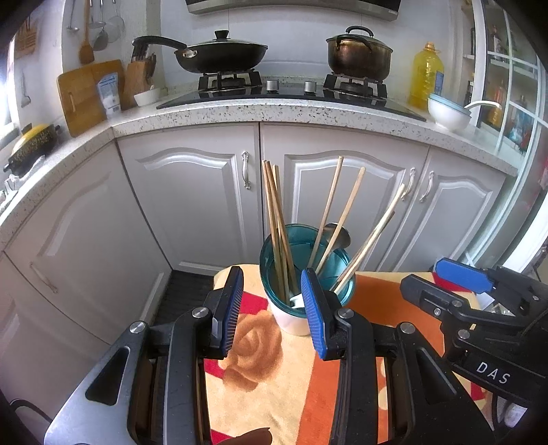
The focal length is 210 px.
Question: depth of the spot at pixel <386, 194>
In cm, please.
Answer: 52.4 cm.

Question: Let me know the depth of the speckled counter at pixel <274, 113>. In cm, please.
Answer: 39.8 cm.

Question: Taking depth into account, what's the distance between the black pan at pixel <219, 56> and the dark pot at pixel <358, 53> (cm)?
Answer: 40.8 cm.

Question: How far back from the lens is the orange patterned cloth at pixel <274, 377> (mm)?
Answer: 249 mm.

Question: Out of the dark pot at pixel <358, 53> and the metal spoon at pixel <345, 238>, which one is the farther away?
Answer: The dark pot.

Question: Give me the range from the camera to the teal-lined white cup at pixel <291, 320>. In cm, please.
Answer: 23.7 cm.

